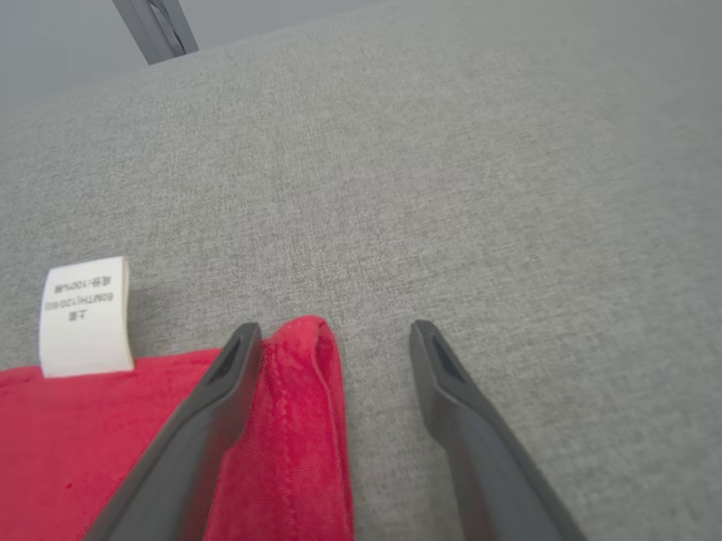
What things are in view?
Red cloth, white label, grey fabric surface, dark gripper fingers, metal post
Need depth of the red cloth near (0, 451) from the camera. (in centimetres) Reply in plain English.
8.7 centimeters.
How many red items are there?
There is one red item.
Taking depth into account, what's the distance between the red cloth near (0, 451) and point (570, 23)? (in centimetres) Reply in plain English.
27.6 centimeters
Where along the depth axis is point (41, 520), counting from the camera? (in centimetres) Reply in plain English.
Its depth is about 7.8 centimeters.
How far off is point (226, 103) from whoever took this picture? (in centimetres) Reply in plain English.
Close to 18.0 centimeters.
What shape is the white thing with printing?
It is roughly rectangular.
